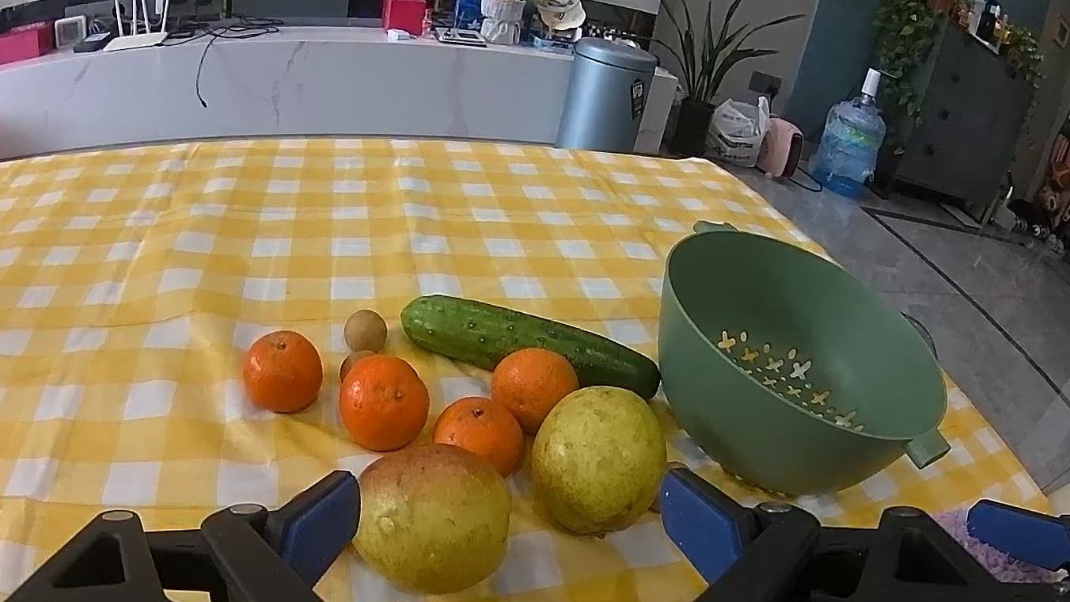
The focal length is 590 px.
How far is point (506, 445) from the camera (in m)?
0.278
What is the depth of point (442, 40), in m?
1.639
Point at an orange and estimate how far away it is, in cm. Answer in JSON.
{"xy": [482, 426], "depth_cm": 27.6}
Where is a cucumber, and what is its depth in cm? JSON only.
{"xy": [460, 329], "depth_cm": 33.9}
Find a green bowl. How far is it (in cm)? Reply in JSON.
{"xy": [790, 372], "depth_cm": 41.0}
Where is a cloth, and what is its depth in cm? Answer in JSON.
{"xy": [69, 312], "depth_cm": 32.6}
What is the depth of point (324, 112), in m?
1.631
